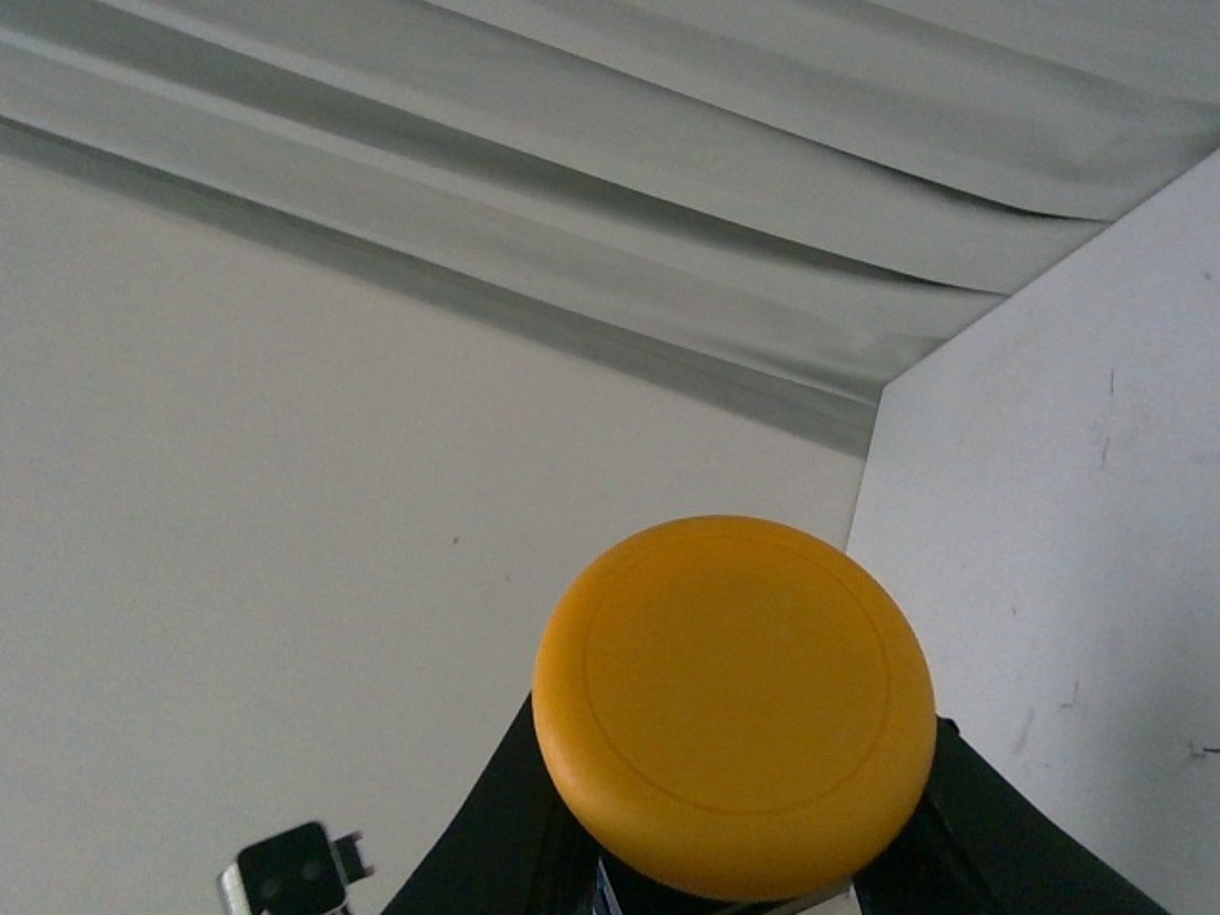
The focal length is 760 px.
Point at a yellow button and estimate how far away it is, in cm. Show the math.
Position in the image: (734, 713)
Edges: (534, 708), (933, 708)
Apparent size = 933 - 534 = 399 px
Actual size: about 3.6 cm
Distance = focal length * actual size / apparent size = 760 * 3.6 / 399 = 6.9 cm
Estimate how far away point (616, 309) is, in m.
0.84
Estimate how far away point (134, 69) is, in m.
0.65
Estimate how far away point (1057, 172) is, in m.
0.51
